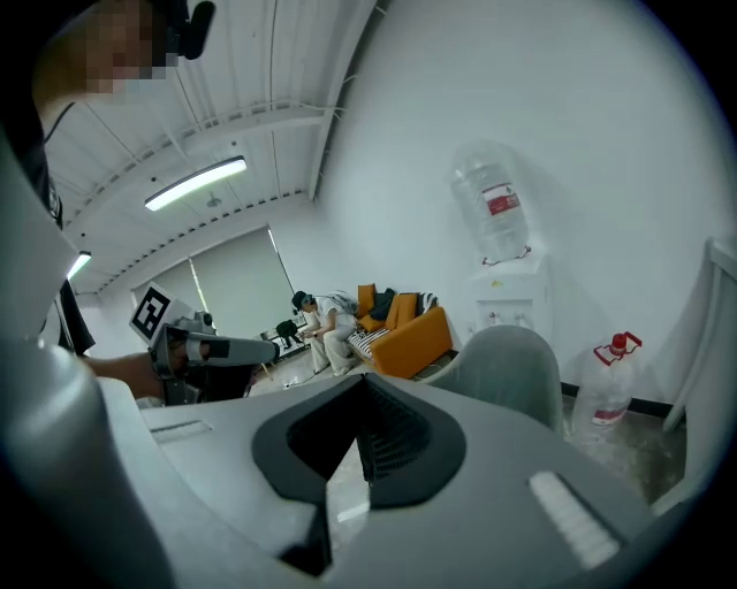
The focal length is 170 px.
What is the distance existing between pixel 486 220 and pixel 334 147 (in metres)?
2.327

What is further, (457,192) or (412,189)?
(412,189)

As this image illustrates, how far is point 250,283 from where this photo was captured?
123.37 inches

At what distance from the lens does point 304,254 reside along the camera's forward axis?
3.322 meters

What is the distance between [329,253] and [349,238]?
3.103ft

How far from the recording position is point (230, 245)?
2983 millimetres

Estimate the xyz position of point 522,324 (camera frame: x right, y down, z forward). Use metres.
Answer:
(0.650, 0.139, 0.585)

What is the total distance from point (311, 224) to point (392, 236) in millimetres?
2308

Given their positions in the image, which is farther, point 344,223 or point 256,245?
point 256,245

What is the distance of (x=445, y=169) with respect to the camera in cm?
91.4

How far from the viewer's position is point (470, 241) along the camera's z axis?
978mm

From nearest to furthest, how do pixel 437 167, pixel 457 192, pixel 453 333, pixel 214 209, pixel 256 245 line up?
1. pixel 457 192
2. pixel 437 167
3. pixel 453 333
4. pixel 214 209
5. pixel 256 245

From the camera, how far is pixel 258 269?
10.458ft

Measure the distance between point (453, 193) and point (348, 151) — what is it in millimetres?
1698

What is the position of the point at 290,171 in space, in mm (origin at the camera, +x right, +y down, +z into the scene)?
(-1284, -2021, 2466)

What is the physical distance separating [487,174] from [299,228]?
3406 millimetres

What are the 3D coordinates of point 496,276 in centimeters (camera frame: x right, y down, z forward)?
(53.8, -6.3, 62.7)

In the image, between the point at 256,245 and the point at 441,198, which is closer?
the point at 441,198

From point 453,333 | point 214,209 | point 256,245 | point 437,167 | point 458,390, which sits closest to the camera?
point 458,390

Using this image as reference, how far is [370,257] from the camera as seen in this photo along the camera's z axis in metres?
2.272

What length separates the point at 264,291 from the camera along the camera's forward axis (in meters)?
3.225

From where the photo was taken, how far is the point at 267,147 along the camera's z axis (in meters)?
1.733

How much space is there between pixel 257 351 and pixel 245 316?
378.4cm
